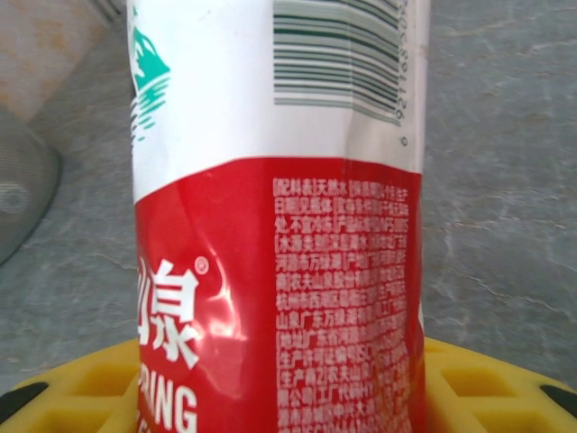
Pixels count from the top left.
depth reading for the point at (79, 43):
641 millimeters.
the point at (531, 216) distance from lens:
212 millimeters.
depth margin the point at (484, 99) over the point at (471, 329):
71 millimeters.
